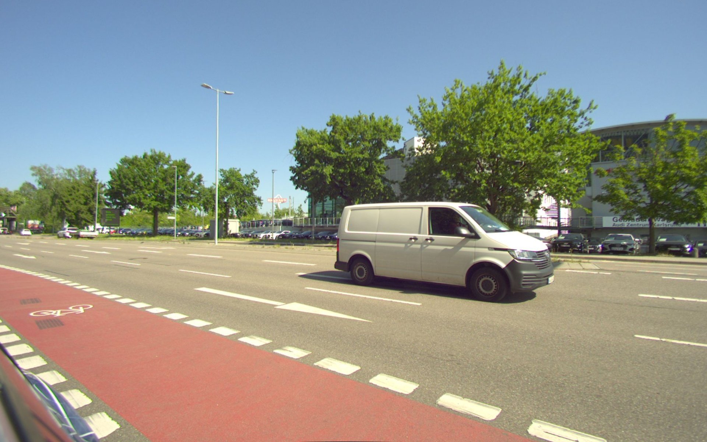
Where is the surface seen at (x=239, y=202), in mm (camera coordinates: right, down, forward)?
(-13252, -2092, 44992)

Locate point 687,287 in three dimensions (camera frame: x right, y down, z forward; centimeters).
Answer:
(781, 151, 846)

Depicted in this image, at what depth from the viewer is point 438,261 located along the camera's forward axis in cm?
742

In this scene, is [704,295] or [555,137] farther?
[555,137]

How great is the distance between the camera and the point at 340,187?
33.6 metres

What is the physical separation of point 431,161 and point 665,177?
488 inches

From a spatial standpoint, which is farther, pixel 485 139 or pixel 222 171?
pixel 222 171

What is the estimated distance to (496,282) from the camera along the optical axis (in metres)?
6.93

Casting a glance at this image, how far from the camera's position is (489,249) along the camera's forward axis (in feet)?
22.9

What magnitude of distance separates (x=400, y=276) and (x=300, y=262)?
755 cm

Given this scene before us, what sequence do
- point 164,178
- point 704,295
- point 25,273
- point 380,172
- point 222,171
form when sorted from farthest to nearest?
point 164,178, point 222,171, point 380,172, point 25,273, point 704,295

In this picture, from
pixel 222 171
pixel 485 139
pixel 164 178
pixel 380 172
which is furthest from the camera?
pixel 164 178

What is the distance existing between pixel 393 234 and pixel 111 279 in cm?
845

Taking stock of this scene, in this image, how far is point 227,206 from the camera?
43.7m

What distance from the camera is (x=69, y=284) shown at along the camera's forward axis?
32.0ft

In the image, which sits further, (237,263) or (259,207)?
(259,207)

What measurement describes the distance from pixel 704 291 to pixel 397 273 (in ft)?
21.1

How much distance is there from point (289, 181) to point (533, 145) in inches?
720

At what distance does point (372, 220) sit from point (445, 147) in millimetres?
19002

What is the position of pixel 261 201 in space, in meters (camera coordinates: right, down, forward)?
(-11.04, -2.28, 46.66)

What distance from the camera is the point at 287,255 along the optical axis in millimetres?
18410

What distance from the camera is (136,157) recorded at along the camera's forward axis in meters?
56.4

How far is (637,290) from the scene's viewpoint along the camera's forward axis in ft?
26.4
